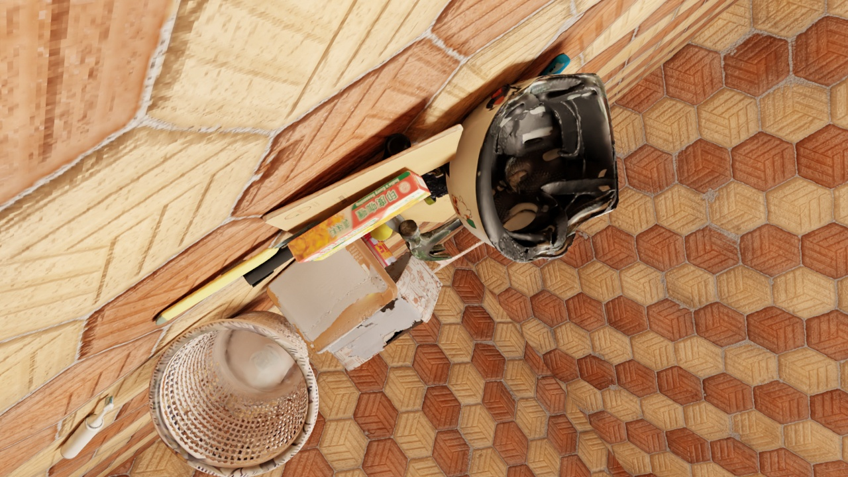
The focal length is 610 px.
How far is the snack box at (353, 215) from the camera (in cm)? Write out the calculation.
Edge pixels: (294, 258), (423, 180)
Actual span ≈ 16.8 cm
Apparent span = √((423 - 294)² + (258 - 180)²) = 151 px
Distance = focal length × actual span / apparent span = 610 × 16.8 / 151 = 67.9 cm
